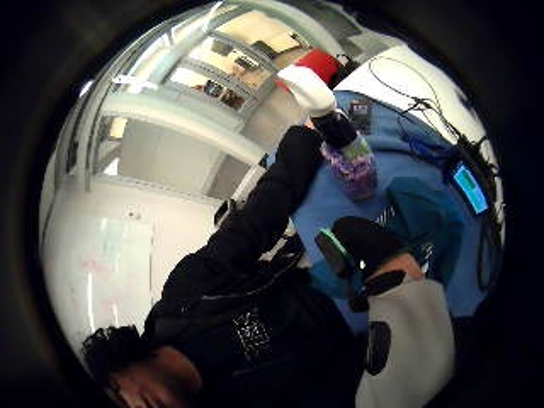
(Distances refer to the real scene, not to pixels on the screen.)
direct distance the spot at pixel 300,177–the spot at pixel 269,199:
9.2cm
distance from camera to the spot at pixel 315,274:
28.5cm
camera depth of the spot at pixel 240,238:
29.5cm
